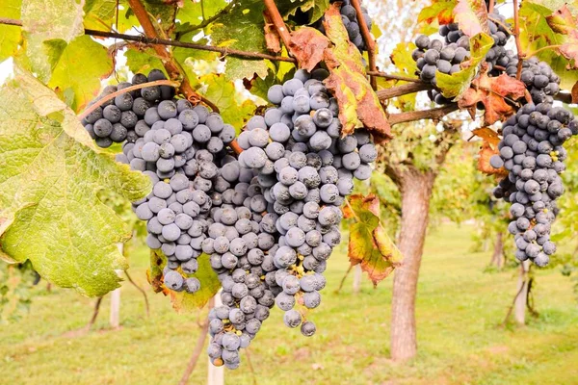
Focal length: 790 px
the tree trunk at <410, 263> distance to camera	330.9 centimeters
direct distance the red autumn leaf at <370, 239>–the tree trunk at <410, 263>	261.2 centimeters
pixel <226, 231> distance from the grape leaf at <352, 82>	16.1 centimeters
